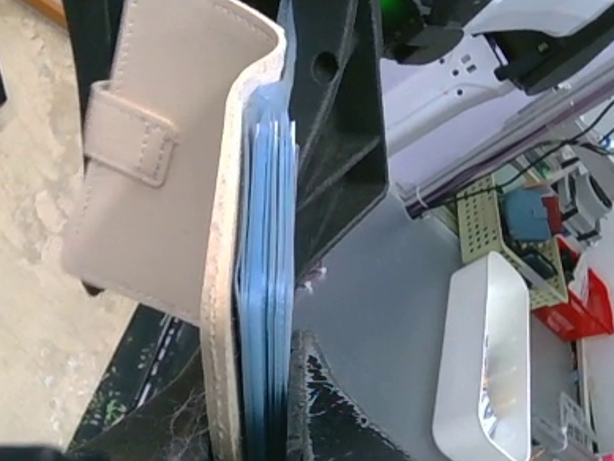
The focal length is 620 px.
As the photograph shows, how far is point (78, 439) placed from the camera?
49.2 cm

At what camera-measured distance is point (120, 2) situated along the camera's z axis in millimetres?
216

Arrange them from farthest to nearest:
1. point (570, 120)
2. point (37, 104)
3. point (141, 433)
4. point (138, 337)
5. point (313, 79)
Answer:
point (570, 120) > point (37, 104) > point (138, 337) > point (313, 79) > point (141, 433)

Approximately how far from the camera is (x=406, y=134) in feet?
2.00

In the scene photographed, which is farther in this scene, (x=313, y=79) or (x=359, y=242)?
(x=359, y=242)

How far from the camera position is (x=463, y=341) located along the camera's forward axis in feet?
2.83

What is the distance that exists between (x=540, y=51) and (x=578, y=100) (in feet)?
1.18

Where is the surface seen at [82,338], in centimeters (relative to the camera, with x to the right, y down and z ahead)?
(-19.7, 9.5, 53.4)

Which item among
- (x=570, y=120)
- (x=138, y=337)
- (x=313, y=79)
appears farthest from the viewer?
(x=570, y=120)

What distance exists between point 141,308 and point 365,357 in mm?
308

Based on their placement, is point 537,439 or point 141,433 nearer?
point 141,433

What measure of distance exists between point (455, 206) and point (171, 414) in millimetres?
1097

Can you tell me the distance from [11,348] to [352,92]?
401 mm

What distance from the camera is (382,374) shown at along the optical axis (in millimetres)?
777

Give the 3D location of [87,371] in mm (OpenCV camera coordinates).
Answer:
(-189, 122, 524)

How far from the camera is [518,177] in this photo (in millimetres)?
1226

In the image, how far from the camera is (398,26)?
31.9 cm

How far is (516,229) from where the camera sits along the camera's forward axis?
1150 millimetres

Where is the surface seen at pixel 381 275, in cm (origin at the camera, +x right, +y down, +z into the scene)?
(10.5, 6.4, 87.7)

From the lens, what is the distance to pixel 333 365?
0.72 metres

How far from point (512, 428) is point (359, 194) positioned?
70.0 cm

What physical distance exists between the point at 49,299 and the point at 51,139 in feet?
0.56

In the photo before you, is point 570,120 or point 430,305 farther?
point 430,305
